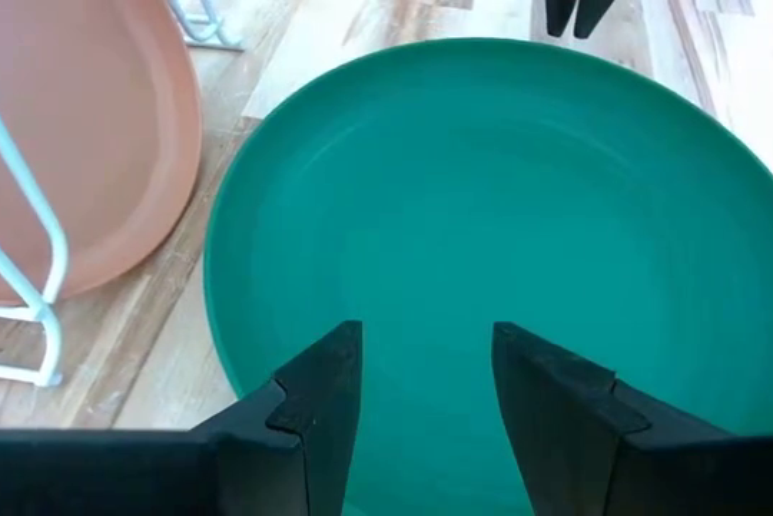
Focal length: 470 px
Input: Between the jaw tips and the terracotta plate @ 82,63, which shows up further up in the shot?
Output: the terracotta plate @ 82,63
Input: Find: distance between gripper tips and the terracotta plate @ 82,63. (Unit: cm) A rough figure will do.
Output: 23 cm
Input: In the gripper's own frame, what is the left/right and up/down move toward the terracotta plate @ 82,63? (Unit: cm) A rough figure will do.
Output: 16 cm left / 7 cm up
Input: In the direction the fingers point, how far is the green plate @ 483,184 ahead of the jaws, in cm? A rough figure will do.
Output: 16 cm
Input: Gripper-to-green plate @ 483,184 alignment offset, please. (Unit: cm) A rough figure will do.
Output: 4 cm right / 1 cm up
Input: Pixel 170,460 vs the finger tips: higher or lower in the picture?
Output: lower
